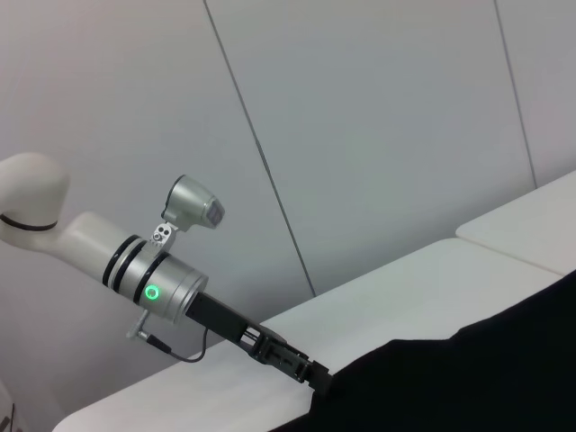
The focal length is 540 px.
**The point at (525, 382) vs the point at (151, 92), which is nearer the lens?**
point at (525, 382)

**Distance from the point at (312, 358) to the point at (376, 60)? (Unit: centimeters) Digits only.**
41.4

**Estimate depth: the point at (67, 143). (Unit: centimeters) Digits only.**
69.8

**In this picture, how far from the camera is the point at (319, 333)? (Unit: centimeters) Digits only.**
66.3

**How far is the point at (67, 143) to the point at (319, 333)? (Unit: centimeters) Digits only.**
39.6

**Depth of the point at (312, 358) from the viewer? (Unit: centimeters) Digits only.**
61.6

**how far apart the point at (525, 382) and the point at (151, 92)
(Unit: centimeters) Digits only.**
53.9

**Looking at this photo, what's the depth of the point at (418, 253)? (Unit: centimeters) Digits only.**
77.7

